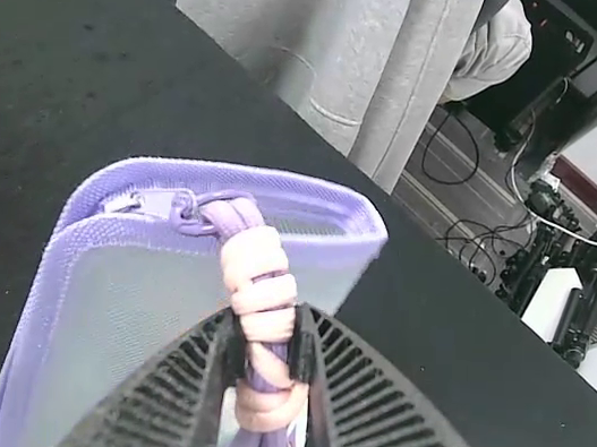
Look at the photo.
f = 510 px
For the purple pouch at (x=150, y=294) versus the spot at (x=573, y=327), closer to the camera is the purple pouch at (x=150, y=294).
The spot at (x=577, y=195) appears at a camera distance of 1.530 m.
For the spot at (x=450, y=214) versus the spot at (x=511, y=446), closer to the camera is the spot at (x=511, y=446).
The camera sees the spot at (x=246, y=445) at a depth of 0.137 m.
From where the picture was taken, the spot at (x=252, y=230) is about 0.134 m away.
